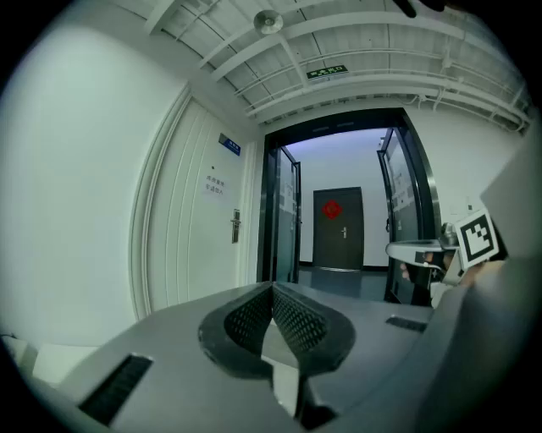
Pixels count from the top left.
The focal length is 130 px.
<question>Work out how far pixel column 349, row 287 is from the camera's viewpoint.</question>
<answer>7.5 feet</answer>
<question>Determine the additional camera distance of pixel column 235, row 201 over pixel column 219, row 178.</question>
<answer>0.6 feet</answer>
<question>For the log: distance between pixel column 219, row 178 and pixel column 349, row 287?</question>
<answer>10.2 feet</answer>
